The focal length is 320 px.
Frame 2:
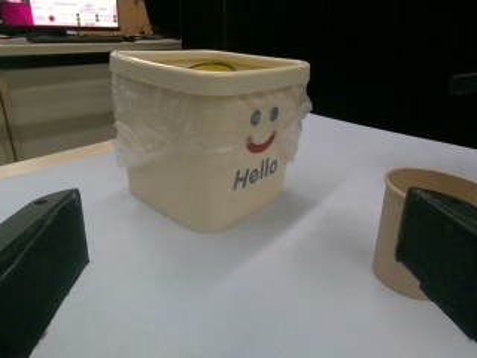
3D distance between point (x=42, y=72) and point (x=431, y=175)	149.4 centimetres
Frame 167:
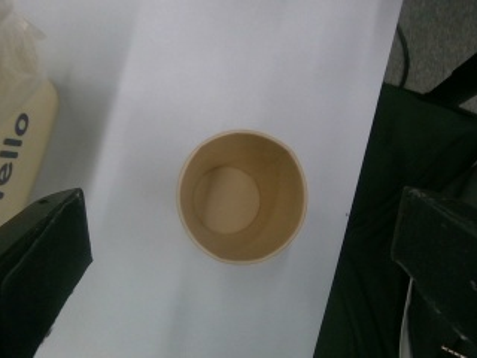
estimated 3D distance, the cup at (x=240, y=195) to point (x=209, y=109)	7.4 centimetres
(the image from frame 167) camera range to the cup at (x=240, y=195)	25.7 centimetres
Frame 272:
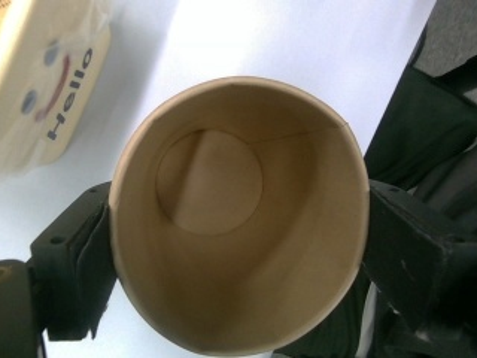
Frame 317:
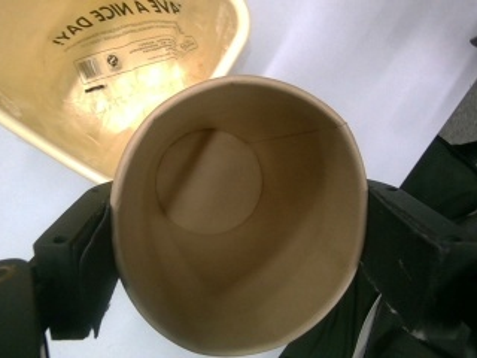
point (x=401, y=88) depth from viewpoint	39.1 centimetres
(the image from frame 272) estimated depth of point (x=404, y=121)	40.6 centimetres
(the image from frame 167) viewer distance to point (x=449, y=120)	38.3 centimetres
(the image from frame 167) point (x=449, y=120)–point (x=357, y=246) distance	17.5 centimetres
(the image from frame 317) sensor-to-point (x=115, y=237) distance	7.1 centimetres
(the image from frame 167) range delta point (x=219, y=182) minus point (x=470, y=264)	18.2 centimetres
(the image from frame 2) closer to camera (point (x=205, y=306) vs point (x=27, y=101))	point (x=205, y=306)
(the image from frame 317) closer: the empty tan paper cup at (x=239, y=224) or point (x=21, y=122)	the empty tan paper cup at (x=239, y=224)
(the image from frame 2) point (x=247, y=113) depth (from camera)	27.1 centimetres
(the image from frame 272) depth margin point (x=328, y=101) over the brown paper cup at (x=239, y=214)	13.8 centimetres
